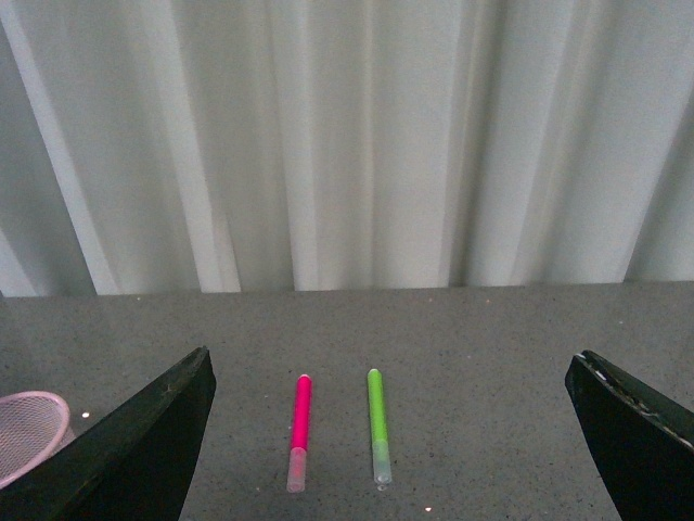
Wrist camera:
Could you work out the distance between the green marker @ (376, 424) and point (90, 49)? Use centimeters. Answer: About 52.9 centimeters, straight-line.
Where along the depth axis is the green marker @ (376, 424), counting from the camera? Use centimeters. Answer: Around 42.5 centimeters.
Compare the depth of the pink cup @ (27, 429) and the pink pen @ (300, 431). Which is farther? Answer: The pink pen is the farther one.
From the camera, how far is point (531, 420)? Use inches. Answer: 17.4 inches.
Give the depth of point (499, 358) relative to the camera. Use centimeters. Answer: Maybe 52.4 centimeters.
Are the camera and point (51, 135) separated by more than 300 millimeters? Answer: yes
